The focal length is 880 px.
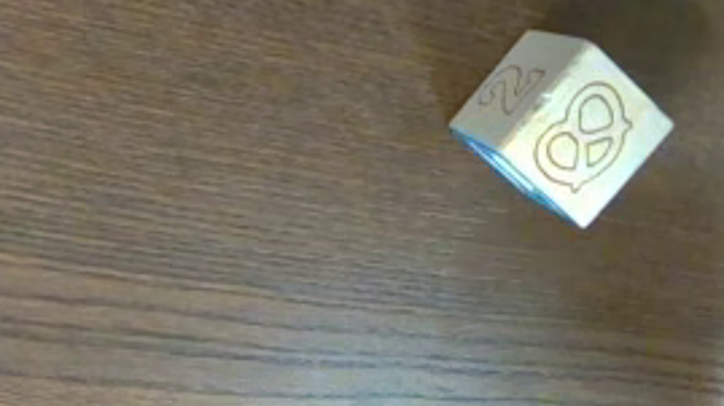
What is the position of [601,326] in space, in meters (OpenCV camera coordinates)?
(0.064, 0.033, 0.248)

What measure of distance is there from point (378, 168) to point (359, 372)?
0.180 feet

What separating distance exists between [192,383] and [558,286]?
0.327 feet

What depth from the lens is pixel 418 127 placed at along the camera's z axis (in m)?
0.218

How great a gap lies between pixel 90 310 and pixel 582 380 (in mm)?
135

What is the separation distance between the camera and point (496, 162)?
0.212 metres

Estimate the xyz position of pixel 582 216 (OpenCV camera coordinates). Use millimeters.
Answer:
(48, 3, 200)

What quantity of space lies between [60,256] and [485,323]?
11.2cm

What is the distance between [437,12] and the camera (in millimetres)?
211

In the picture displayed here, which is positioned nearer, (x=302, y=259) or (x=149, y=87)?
(x=149, y=87)

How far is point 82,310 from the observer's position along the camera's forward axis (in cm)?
20.8

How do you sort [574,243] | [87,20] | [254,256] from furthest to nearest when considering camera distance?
[574,243], [254,256], [87,20]

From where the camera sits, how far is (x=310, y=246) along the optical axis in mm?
219

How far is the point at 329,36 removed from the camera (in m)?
0.206

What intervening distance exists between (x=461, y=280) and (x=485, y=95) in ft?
0.166

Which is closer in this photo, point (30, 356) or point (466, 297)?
point (30, 356)

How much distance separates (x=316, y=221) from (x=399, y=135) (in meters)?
0.030

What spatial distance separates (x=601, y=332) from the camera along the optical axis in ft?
0.814

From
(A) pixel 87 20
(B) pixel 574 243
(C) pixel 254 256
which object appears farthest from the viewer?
(B) pixel 574 243

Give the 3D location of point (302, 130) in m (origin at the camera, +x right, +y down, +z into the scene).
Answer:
(-0.015, -0.018, 0.210)

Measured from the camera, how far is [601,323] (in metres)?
0.247

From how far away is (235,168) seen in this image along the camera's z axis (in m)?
0.209
